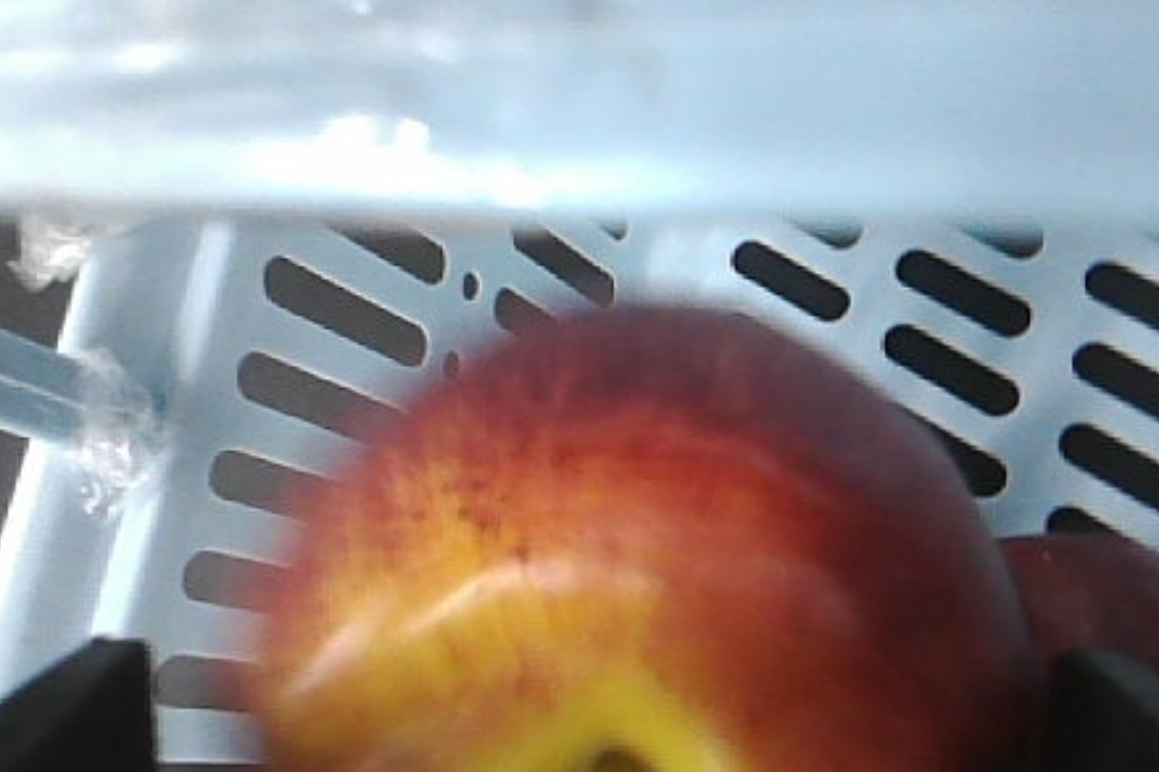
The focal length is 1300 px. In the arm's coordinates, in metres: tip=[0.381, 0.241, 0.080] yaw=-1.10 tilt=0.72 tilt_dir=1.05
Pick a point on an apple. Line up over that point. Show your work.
Apple: pixel (646, 691)
Going straight down, the gripper lands at: (617, 737)
Error right in the image: about 0.012 m
Error up in the image: about 0.004 m
Image right, in the arm's axes = (cos(yaw), sin(yaw)) = (cos(-1.10), sin(-1.10)) = (0.454, -0.891)
Image up, in the arm's axes = (-sin(yaw), cos(yaw)) = (0.891, 0.454)
Move = error right * image right + error up * image up = 0.012 * (0.454, -0.891) + 0.004 * (0.891, 0.454) = (0.009, -0.009) m
Goal = tip + move = (0.381, 0.241) + (0.009, -0.009) = (0.390, 0.232) m
Length of the move = sqrt(0.009^2 + (-0.009)^2) = 0.013 m
Lined up before moving (within 0.02 m)? 0.013 < 0.02, so yes
